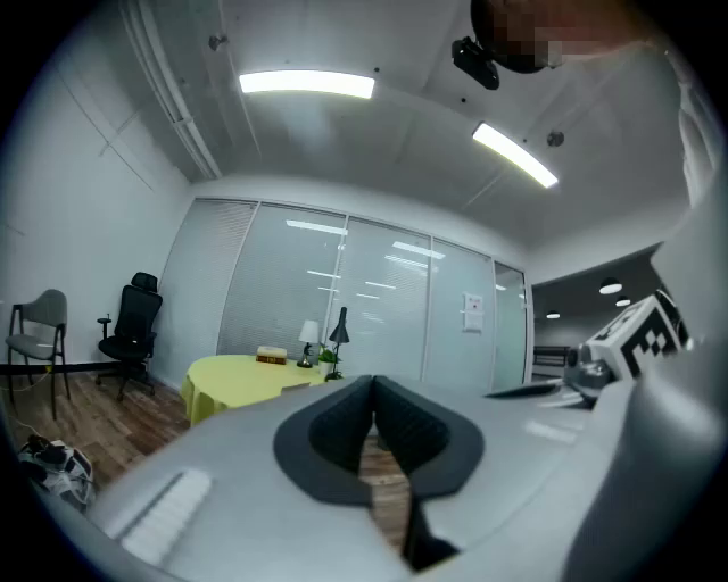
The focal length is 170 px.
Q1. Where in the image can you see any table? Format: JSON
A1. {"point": [234, 375]}

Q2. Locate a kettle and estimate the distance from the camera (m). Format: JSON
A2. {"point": null, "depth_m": null}

